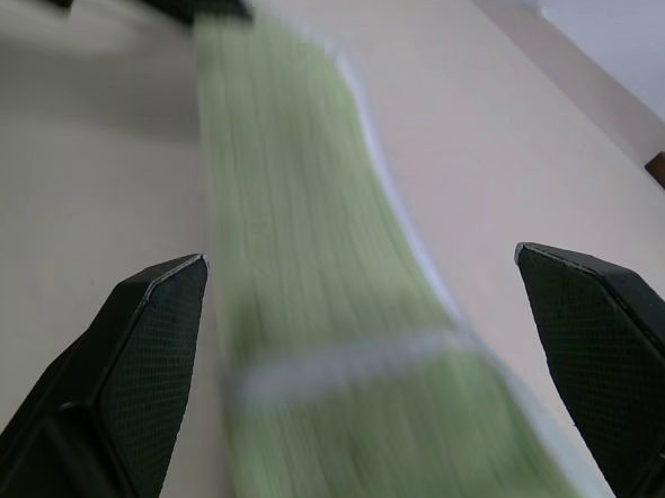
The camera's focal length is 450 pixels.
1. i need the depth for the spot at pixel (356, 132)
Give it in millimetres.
Roughly 264 millimetres from the viewpoint.
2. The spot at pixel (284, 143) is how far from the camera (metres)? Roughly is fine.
0.22 metres from the camera.
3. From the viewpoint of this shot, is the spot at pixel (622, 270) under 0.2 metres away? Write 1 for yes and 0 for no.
1
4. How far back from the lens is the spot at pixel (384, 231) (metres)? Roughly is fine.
Its depth is about 0.21 metres.
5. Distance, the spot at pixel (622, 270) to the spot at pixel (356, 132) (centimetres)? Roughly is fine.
~20 centimetres
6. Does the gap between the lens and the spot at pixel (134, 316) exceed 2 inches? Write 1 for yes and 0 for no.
1
